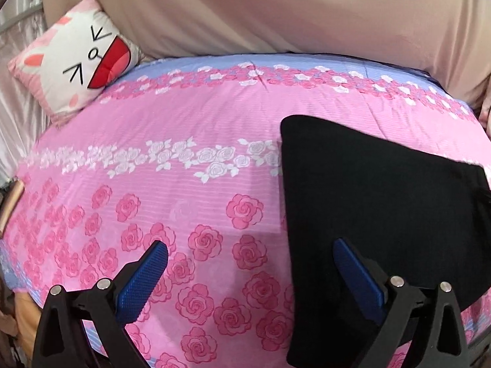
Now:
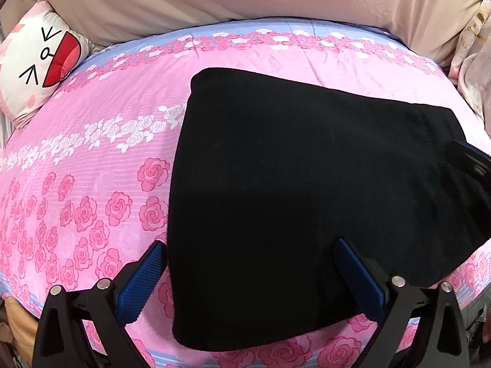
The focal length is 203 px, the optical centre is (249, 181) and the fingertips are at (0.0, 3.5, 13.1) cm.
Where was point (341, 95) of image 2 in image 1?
[406, 151]
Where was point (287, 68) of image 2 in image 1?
[354, 114]
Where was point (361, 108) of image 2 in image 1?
[420, 163]
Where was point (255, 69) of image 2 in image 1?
[326, 113]
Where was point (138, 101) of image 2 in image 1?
[213, 128]
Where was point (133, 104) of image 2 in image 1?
[207, 130]
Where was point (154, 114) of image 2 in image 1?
[235, 146]
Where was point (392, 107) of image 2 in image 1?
[442, 164]
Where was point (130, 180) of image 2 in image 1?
[218, 215]
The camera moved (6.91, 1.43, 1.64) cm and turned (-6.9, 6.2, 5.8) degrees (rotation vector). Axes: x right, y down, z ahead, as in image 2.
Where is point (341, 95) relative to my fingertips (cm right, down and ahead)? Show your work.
Same point in image 1: (406, 151)
Lens distortion: too large to triangulate
Depth by eye: about 16.9 cm
Right of the camera: about 8.9 cm
Down from the camera: about -8.3 cm
Offset = (right, down, depth) - fingertips = (8.9, -8.3, 16.9) - (0.0, 3.5, 13.1) = (8.9, -11.8, 3.8) cm
Between the fingers? no
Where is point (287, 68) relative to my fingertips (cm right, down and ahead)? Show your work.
Same point in image 1: (354, 114)
Lens distortion: too large to triangulate
Depth by eye: about 27.7 cm
Right of the camera: about 6.0 cm
Down from the camera: about -17.7 cm
Offset = (right, down, depth) - fingertips = (6.0, -17.7, 27.7) - (0.0, 3.5, 13.1) = (6.0, -21.2, 14.6) cm
Between the fingers? no
